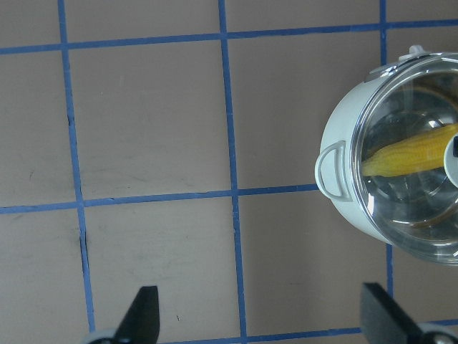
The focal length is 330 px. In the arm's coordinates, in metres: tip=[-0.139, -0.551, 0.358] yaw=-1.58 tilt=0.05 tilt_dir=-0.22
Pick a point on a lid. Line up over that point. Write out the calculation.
Lid: pixel (406, 191)
Going straight down, the gripper lands at: (236, 197)
Offset right in the image ≈ 0.239 m
Offset up in the image ≈ 0.012 m
Image right, in the arm's axes = (cos(yaw), sin(yaw)) = (cos(-1.58), sin(-1.58)) = (-0.009, -1.000)
Image up, in the arm's axes = (-sin(yaw), cos(yaw)) = (1.000, -0.009)
Move = offset right * image right + offset up * image up = 0.239 * (-0.009, -1.000) + 0.012 * (1.000, -0.009) = (0.010, -0.239) m
New position = tip + move = (-0.139, -0.551) + (0.010, -0.239) = (-0.129, -0.790) m
Length of the move = sqrt(0.010^2 + (-0.239)^2) = 0.239 m
Already lined up (within 0.02 m)? 0.239 >= 0.02, so no
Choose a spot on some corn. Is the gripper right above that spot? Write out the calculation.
Corn: pixel (418, 153)
Going straight down, the gripper lands at: (236, 197)
Offset right in the image ≈ 0.229 m
Offset up in the image ≈ 0.066 m
Image right, in the arm's axes = (cos(yaw), sin(yaw)) = (cos(-1.58), sin(-1.58)) = (-0.009, -1.000)
Image up, in the arm's axes = (-sin(yaw), cos(yaw)) = (1.000, -0.009)
Move = offset right * image right + offset up * image up = 0.229 * (-0.009, -1.000) + 0.066 * (1.000, -0.009) = (0.064, -0.230) m
New position = tip + move = (-0.139, -0.551) + (0.064, -0.230) = (-0.075, -0.781) m
Length of the move = sqrt(0.064^2 + (-0.230)^2) = 0.239 m
Lined up (within 0.02 m)? 0.239 >= 0.02, so no
